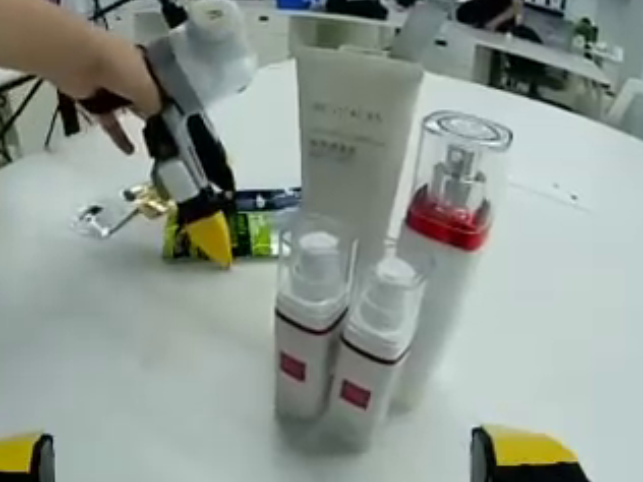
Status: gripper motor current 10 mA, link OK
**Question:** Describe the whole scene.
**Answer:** Two small white pump bottles, a taller white bottle with a red collar and a white tube stand together on a white table. To their left, a person's arm and a second gripper with a yellow tip are over some shiny and green packets. Desks and seated people are visible in the background of what looks like an office or lab.

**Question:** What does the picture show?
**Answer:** A white table holds a group of white cosmetic-style bottles and a tube, with some shiny packets behind them and a hand-held gripper reaching in from the left.

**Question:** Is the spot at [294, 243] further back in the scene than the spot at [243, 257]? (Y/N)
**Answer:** N

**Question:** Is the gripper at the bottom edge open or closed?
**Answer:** Wide open.

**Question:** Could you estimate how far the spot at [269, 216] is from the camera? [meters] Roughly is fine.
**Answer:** 0.39

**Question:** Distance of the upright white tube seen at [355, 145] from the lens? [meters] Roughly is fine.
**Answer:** 0.20

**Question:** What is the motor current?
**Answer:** The gripper motor current is 10 mA.

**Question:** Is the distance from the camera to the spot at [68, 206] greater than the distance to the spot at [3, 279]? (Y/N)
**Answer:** Y

